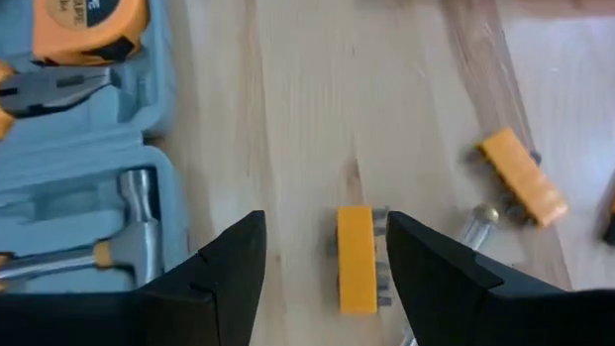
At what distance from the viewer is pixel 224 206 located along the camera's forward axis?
0.171m

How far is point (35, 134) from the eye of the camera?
0.163 metres

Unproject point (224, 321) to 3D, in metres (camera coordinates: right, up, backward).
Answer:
(-0.017, -0.030, -0.064)

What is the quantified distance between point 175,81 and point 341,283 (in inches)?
5.61

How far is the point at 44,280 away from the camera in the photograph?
0.149 metres

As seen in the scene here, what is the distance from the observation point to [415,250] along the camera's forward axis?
8.5cm

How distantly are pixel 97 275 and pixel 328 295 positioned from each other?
0.359 ft

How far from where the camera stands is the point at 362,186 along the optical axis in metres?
0.169

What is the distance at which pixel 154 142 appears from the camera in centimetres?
18.0

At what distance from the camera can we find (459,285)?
0.067 m

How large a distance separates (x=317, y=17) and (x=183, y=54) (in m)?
0.082

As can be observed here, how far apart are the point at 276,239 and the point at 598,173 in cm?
16.9

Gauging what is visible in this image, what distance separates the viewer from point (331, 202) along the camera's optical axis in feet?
0.553

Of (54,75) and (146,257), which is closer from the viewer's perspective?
(146,257)

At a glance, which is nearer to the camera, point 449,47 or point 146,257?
point 146,257

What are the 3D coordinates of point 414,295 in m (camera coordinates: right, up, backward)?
(0.029, -0.033, -0.086)

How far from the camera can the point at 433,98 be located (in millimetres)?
177

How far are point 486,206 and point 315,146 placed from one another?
89 mm

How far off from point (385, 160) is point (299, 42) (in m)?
0.085

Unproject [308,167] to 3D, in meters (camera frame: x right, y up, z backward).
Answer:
(0.001, 0.003, -0.173)

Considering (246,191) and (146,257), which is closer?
(146,257)
